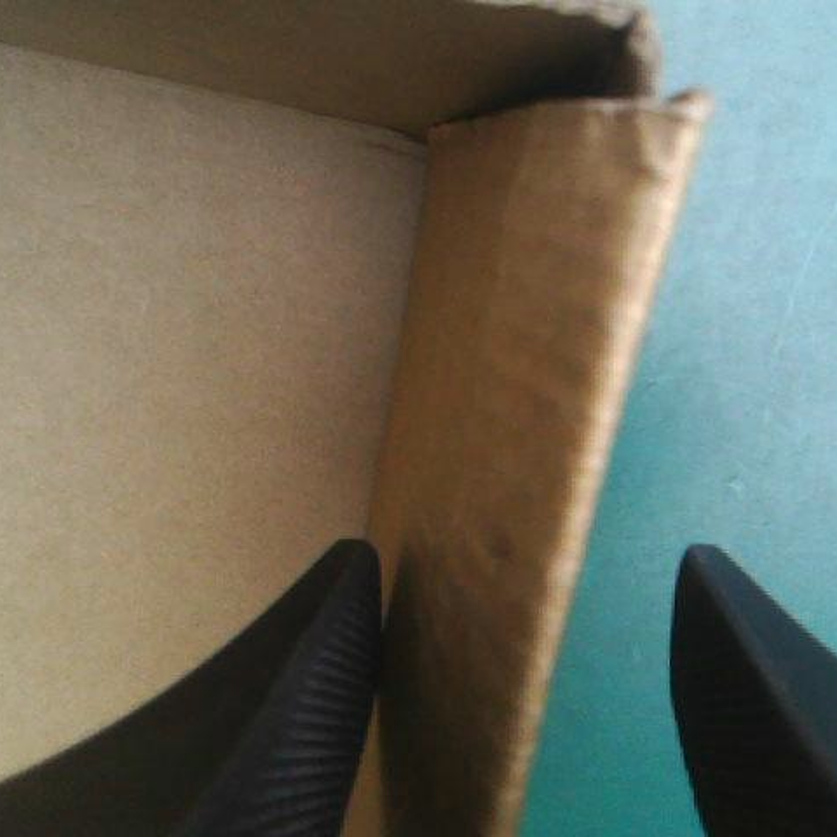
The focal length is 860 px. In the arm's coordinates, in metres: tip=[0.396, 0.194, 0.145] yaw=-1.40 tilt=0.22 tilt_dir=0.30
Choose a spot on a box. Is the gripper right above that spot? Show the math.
Box: pixel (313, 262)
Where the gripper would land: (527, 604)
Gap right in the image ≈ -0.042 m
Gap up in the image ≈ 0.047 m
Image right, in the arm's axes = (cos(yaw), sin(yaw)) = (cos(-1.40), sin(-1.40)) = (0.170, -0.985)
Image up, in the arm's axes = (-sin(yaw), cos(yaw)) = (0.985, 0.170)
Move = gap right * image right + gap up * image up = -0.042 * (0.170, -0.985) + 0.047 * (0.985, 0.170) = (0.039, 0.049) m
Goal = tip + move = (0.396, 0.194) + (0.039, 0.049) = (0.435, 0.243) m
Distance to move = sqrt(0.039^2 + 0.049^2) = 0.063 m
Lined up (within 0.02 m)? 0.063 >= 0.02, so no
